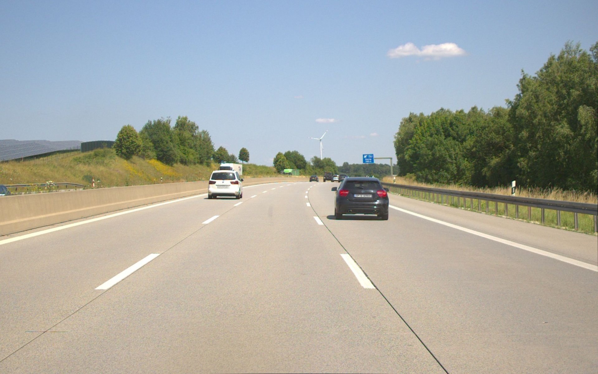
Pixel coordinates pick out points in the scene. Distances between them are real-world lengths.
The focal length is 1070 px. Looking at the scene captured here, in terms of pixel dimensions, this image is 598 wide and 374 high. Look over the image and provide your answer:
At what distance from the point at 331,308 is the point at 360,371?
12.6ft

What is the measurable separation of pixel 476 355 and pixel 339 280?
6.14 metres

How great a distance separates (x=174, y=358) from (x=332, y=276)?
23.3 ft

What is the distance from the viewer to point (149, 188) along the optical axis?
49246 millimetres

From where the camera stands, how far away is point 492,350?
9.24 metres

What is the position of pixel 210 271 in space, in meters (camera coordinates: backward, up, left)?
(-16.13, -1.33, 1.31)

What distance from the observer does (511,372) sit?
8218 millimetres

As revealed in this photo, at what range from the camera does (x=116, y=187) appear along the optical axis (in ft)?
133

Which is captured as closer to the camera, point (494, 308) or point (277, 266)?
point (494, 308)

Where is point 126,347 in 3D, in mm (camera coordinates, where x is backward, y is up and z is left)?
(-9292, -1424, 1486)

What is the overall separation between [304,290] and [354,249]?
24.9 ft

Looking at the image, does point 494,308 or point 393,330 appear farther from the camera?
point 494,308

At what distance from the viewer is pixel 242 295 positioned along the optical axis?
1315 centimetres

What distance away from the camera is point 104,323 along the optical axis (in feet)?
35.0

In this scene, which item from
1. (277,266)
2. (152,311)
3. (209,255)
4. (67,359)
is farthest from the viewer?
(209,255)

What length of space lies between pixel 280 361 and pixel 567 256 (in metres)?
12.4

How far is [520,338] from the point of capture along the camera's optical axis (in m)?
9.92

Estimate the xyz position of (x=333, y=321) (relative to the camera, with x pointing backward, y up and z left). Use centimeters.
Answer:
(-1092, -140, -38)

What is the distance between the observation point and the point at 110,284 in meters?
14.2

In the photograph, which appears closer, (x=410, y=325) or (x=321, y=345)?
(x=321, y=345)

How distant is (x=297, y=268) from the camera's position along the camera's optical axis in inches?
664

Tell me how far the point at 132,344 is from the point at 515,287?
669 cm

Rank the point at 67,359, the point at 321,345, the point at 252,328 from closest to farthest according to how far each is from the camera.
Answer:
the point at 67,359 → the point at 321,345 → the point at 252,328
